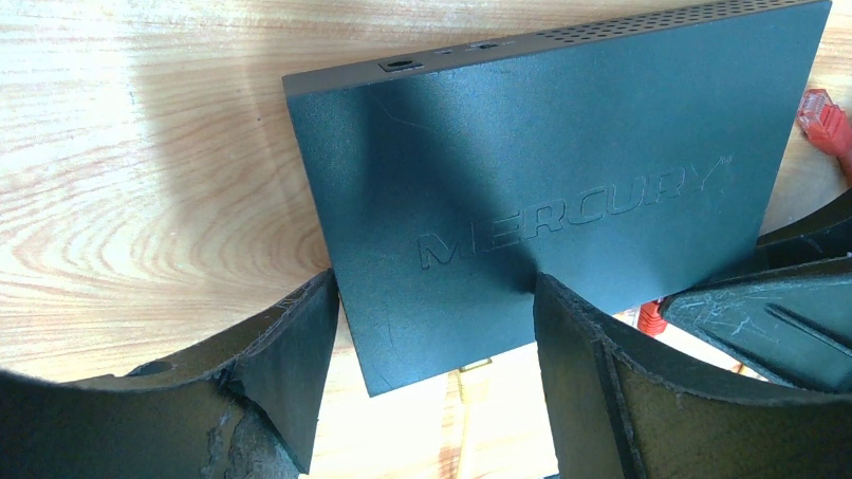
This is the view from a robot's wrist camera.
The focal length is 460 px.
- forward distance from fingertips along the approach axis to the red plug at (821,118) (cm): 6.7
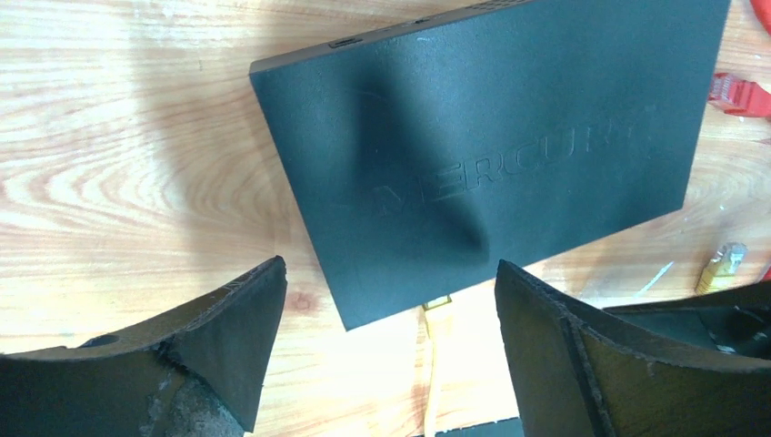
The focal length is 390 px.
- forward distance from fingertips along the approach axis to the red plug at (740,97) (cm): 7.8
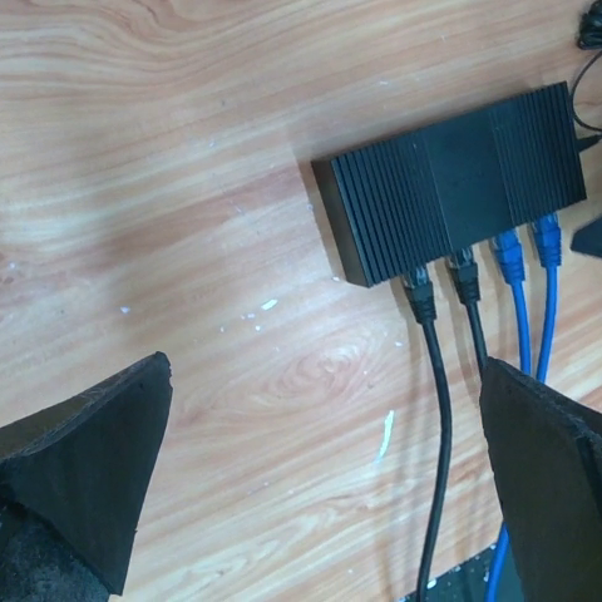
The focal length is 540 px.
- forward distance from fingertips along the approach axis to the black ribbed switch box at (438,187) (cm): 13.5
